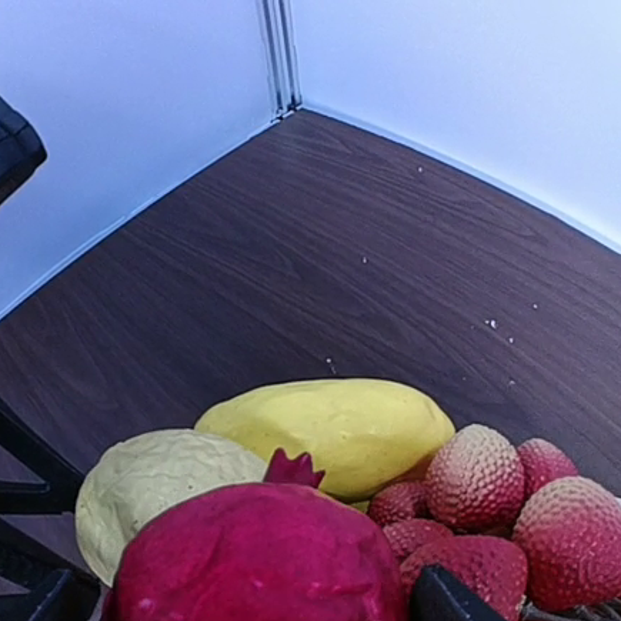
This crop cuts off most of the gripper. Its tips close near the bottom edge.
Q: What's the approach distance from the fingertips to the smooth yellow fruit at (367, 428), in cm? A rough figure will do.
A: approx. 9 cm
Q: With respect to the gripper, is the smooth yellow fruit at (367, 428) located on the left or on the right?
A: right
